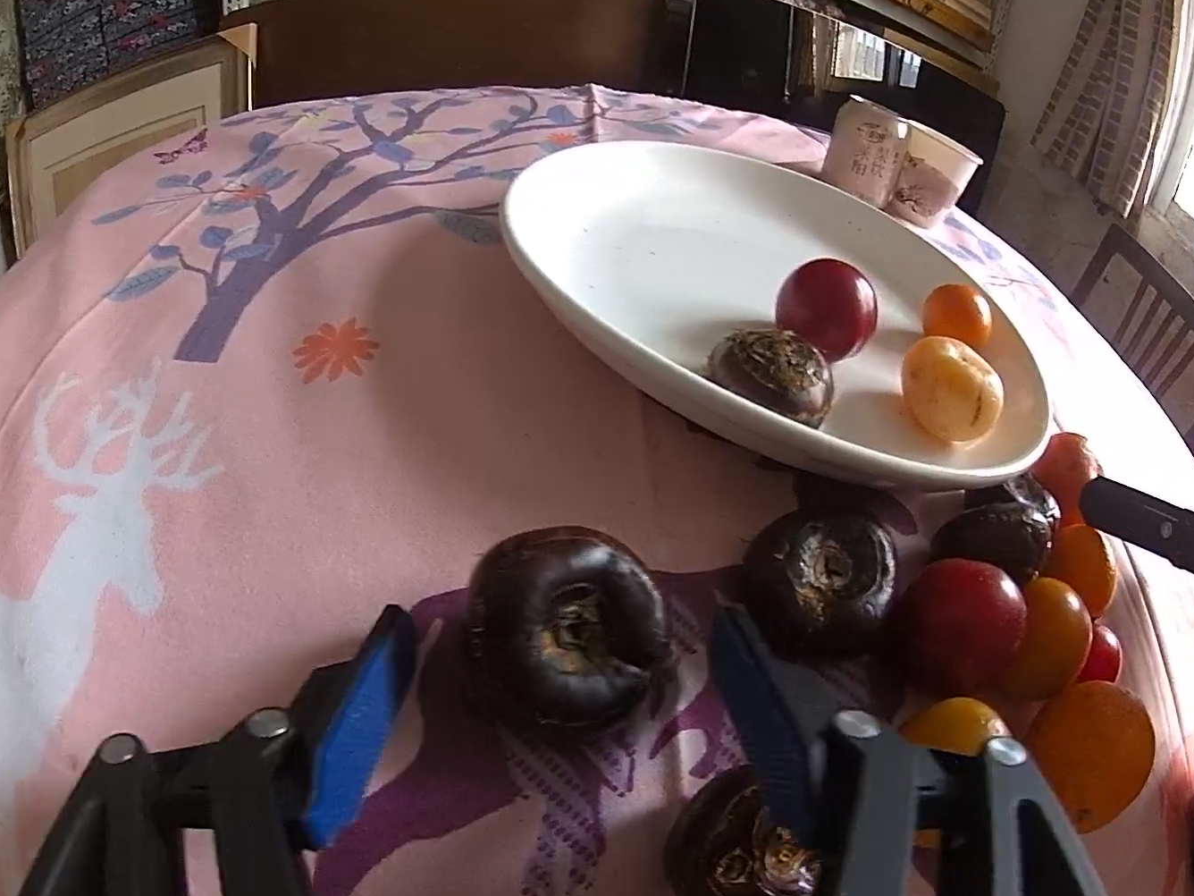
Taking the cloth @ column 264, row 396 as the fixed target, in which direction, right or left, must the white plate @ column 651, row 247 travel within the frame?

left

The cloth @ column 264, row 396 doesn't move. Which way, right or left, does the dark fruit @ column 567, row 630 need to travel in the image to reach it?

left

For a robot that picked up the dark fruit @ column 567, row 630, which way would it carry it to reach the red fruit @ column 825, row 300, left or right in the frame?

right

